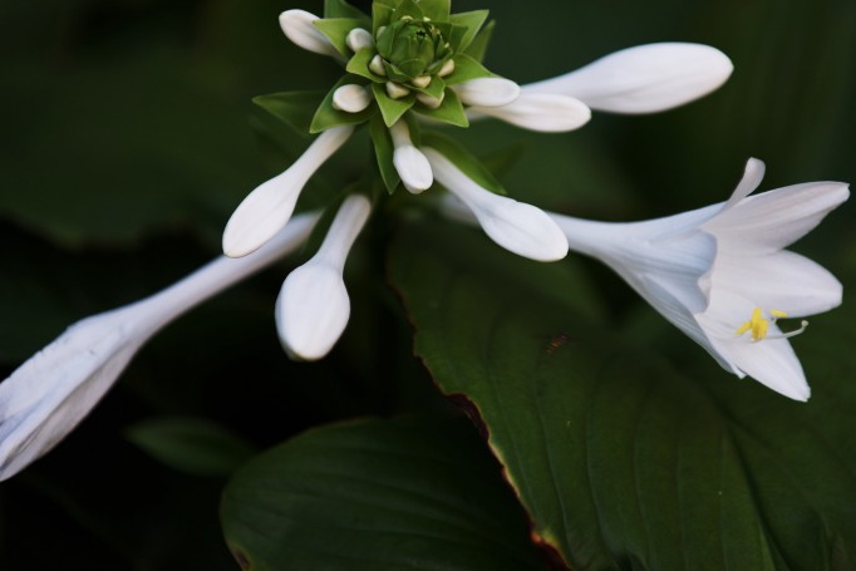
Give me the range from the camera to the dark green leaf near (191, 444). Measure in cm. ~45.9 cm.
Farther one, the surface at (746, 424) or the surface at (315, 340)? The surface at (746, 424).
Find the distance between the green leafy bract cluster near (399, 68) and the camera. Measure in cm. ~39.1 cm.
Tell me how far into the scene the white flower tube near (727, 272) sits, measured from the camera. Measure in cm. ~40.8 cm.
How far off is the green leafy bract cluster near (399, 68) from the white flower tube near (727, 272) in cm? ~10.3 cm.
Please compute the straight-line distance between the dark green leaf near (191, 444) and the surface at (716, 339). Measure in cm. ~16.9 cm.
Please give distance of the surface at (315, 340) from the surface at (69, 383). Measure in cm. ~7.6 cm.
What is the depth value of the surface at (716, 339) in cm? ~39.0 cm.
